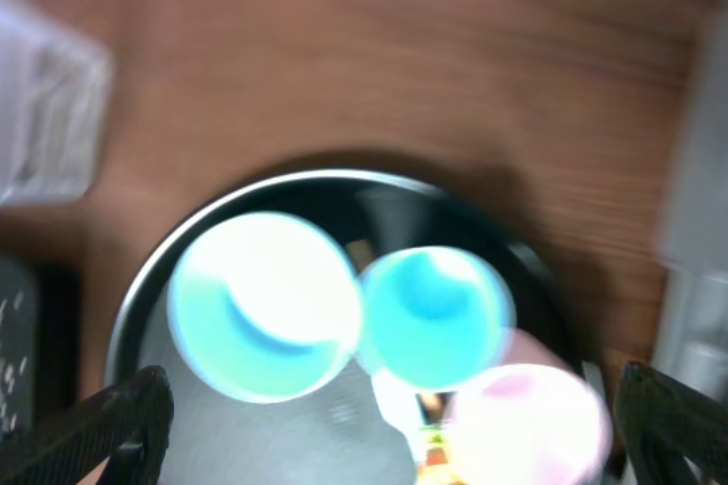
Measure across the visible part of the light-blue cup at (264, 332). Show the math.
True size: about 12.2 cm
Opposite edges: (264, 213), (264, 402)
Size in the image = 402 - 213 = 189 px
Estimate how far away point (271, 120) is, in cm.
31.3
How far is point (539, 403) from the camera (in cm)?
22.3
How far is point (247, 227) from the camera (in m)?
0.273
